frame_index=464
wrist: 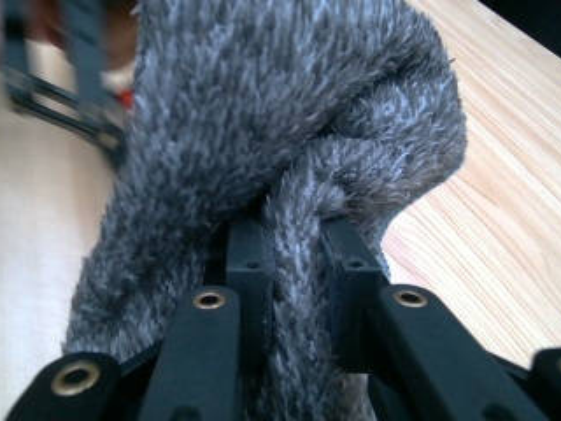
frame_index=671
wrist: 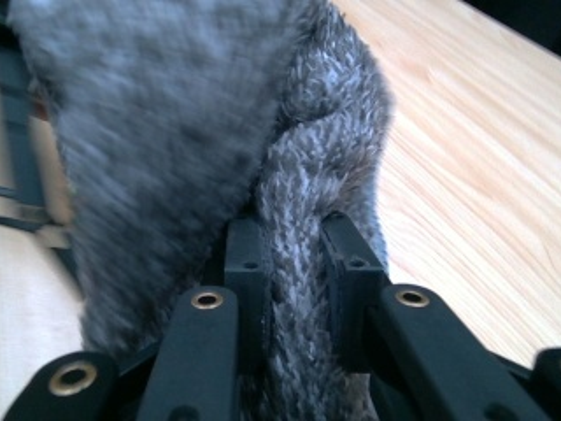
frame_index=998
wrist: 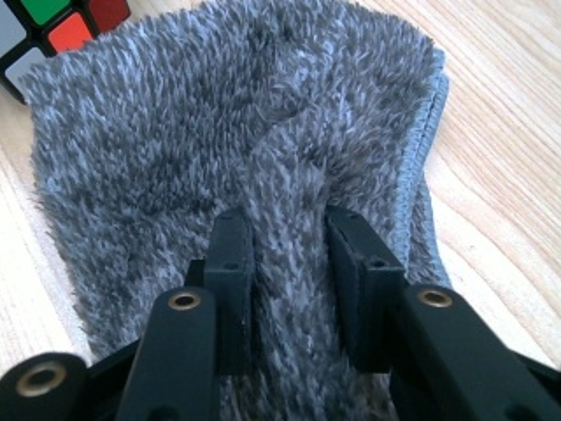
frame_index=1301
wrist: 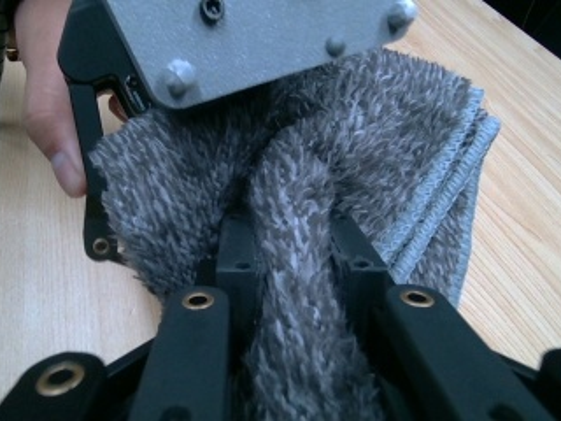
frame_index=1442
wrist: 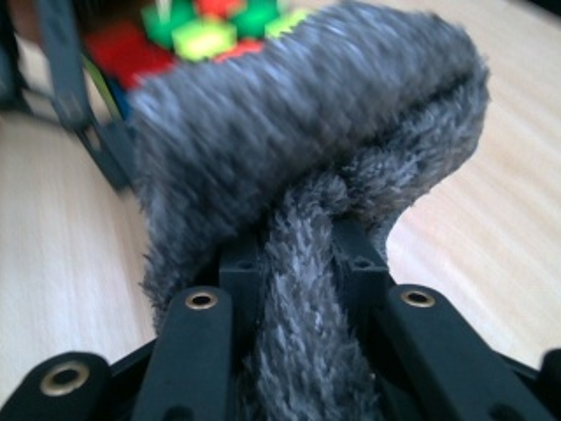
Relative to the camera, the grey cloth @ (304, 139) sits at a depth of 7.9 cm.
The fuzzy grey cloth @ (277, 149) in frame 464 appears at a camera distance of 8.4 cm.
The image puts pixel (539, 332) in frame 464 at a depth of 22.7 cm.
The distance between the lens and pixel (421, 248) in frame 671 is 24.2 cm.
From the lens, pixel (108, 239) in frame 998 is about 8.5 cm away.
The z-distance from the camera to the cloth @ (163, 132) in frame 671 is 7.6 cm.
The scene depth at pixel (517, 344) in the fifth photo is 20.1 cm.
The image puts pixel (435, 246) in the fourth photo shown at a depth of 11.3 cm.
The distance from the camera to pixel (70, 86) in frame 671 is 9.0 cm.
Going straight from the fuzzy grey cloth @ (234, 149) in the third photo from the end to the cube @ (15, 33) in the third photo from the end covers 8.7 cm.
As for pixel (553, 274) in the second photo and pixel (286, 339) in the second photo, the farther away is pixel (553, 274) in the second photo.
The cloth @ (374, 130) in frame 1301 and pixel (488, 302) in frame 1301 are 19.8 cm apart.
